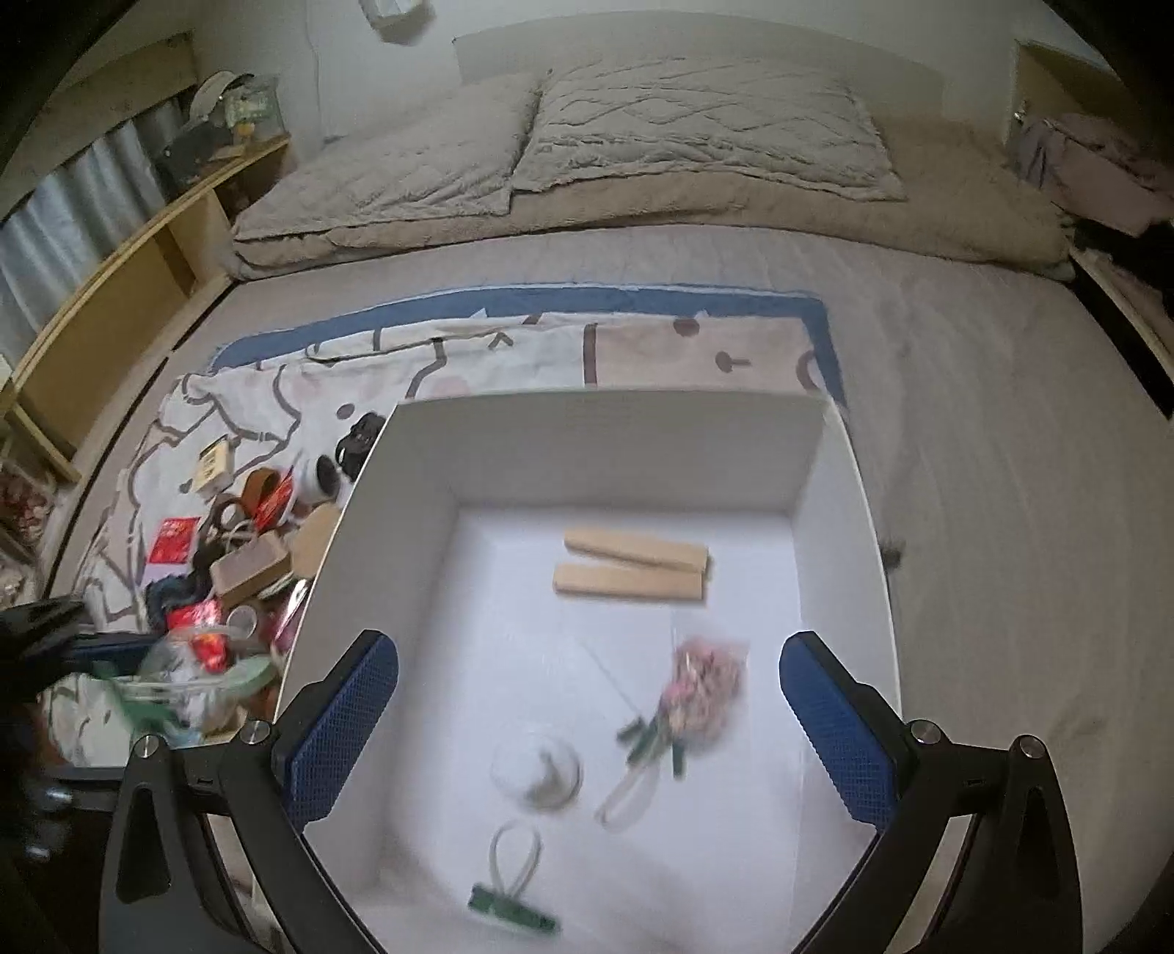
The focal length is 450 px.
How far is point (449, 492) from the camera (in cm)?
31.2
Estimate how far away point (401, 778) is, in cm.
22.5
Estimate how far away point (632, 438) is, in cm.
26.6
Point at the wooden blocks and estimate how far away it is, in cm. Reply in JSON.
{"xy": [632, 569], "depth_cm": 28.6}
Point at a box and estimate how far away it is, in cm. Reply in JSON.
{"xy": [610, 434], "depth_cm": 26.4}
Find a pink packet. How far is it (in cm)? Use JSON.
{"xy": [701, 683], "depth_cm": 24.1}
